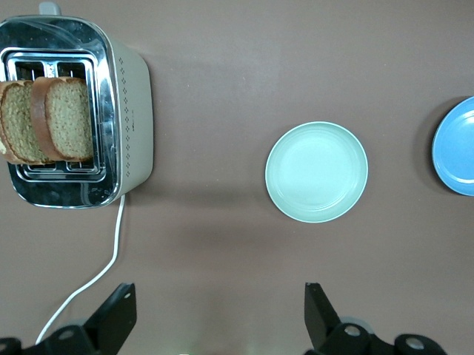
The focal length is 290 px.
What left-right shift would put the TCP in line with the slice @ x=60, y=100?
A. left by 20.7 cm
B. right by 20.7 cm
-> A.
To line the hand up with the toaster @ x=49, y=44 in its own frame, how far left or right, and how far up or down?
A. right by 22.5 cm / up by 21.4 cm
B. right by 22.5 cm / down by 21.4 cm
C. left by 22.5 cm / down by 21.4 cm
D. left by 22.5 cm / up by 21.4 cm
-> D.
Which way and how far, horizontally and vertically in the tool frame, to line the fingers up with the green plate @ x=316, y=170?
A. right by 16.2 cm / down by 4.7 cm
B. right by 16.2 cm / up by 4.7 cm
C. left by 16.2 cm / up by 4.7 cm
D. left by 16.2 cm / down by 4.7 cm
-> B.
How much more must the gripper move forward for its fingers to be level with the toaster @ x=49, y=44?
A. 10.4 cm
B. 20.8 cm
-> B.
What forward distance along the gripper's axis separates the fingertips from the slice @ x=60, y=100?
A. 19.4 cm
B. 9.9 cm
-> A.
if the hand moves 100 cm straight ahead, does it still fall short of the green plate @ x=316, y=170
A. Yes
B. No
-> B.
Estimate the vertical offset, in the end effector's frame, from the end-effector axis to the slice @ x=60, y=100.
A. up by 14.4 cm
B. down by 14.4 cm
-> A.
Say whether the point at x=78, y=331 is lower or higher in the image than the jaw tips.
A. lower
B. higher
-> A.
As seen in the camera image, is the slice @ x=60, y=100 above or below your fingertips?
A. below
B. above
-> B.
